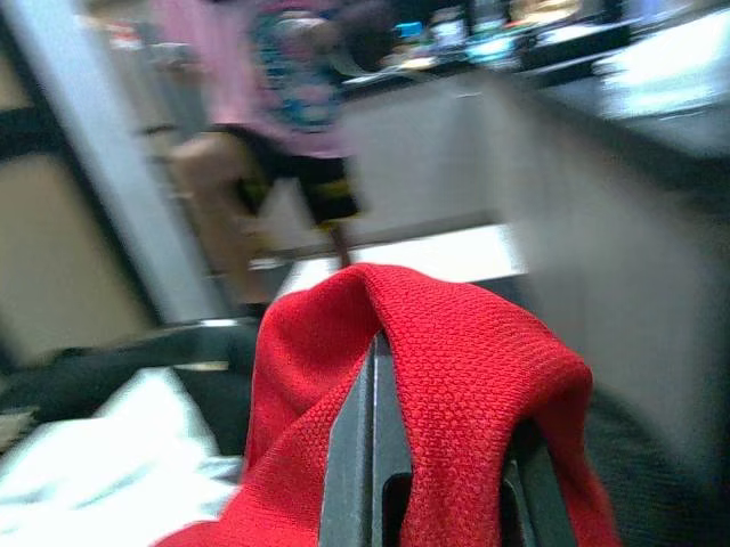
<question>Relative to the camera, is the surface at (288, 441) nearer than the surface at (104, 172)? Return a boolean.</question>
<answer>true</answer>
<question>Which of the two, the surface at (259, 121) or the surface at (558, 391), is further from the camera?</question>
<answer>the surface at (259, 121)</answer>
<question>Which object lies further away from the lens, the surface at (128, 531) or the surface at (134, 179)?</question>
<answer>the surface at (134, 179)</answer>
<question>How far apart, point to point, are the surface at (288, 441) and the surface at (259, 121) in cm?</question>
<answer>110.3 cm</answer>
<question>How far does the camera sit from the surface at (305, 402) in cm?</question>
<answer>13.2 cm</answer>
